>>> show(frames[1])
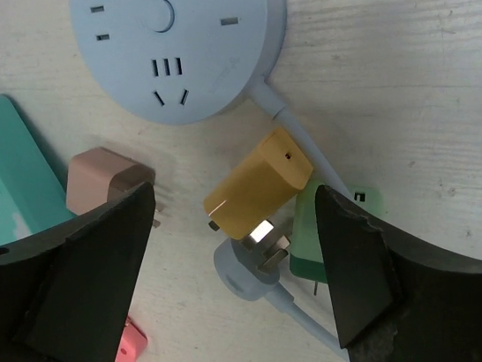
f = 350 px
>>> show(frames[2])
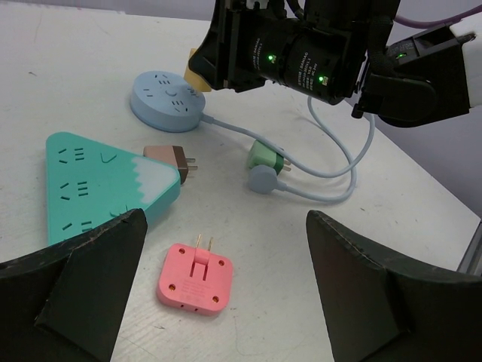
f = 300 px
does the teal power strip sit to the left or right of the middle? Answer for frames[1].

Left.

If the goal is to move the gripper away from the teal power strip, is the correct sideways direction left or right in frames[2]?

Right.

